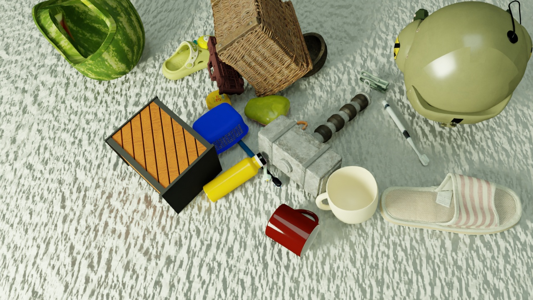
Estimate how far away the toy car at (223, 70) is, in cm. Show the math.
Opposite edges: (208, 38), (243, 91)
True size parallel to the image plane ≈ 16.1 cm
Size in the image = sqrt((243 - 208)^2 + (91 - 38)^2) = 64 px
Focal length ≈ 380 px
Depth = focal length * true size / size in the image = 380 * 16.1 / 64 = 95.6 cm
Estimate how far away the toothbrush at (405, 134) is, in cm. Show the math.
Opposite edges: (383, 100), (427, 165)
True size parallel to the image plane ≈ 17.7 cm
Size in the image = sqrt((427 - 383)^2 + (165 - 100)^2) = 78 px
Depth = focal length * true size / size in the image = 380 * 17.7 / 78 = 86.2 cm
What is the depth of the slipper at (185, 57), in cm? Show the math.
Opposite edges: (162, 71), (208, 51)
True size parallel to the image plane ≈ 13.6 cm
Size in the image = sqrt((208 - 162)^2 + (71 - 51)^2) = 50 px
Depth = focal length * true size / size in the image = 380 * 13.6 / 50 = 103.4 cm
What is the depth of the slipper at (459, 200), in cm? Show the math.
Opposite edges: (381, 194), (522, 213)
True size parallel to the image plane ≈ 27.8 cm
Size in the image = sqrt((522 - 381)^2 + (213 - 194)^2) = 142 px
Depth = focal length * true size / size in the image = 380 * 27.8 / 142 = 74.4 cm
